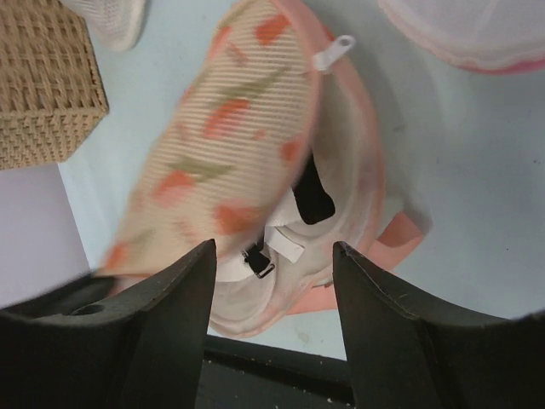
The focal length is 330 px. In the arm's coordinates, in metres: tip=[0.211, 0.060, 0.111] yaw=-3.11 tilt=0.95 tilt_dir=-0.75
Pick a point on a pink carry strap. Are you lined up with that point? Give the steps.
Pink carry strap: pixel (402, 236)
Going straight down, the gripper lands at: (342, 218)
Error right in the image ≈ 0.021 m
Error up in the image ≈ -0.014 m
Image right, in the arm's axes = (cos(yaw), sin(yaw)) = (cos(-3.11), sin(-3.11)) = (-1.000, -0.032)
Image up, in the arm's axes = (-sin(yaw), cos(yaw)) = (0.032, -1.000)
Move = error right * image right + error up * image up = 0.021 * (-1.000, -0.032) + (-0.014) * (0.032, -1.000) = (-0.021, 0.013) m
Target = tip + move = (0.211, 0.060) + (-0.021, 0.013) = (0.190, 0.073) m
Distance to move = sqrt((-0.021)^2 + 0.013^2) = 0.025 m
Lined up (within 0.02 m)? 0.025 >= 0.02, so no
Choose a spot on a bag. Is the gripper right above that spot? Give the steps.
Bag: pixel (264, 165)
Going straight down, the gripper lands at: (342, 218)
Error right in the image ≈ -0.015 m
Error up in the image ≈ 0.033 m
Image right, in the arm's axes = (cos(yaw), sin(yaw)) = (cos(-3.11), sin(-3.11)) = (-1.000, -0.032)
Image up, in the arm's axes = (-sin(yaw), cos(yaw)) = (0.032, -1.000)
Move = error right * image right + error up * image up = -0.015 * (-1.000, -0.032) + 0.033 * (0.032, -1.000) = (0.016, -0.033) m
Target = tip + move = (0.211, 0.060) + (0.016, -0.033) = (0.227, 0.027) m
Distance to move = sqrt(0.016^2 + (-0.033)^2) = 0.037 m
Lined up (within 0.02 m)? 0.037 >= 0.02, so no
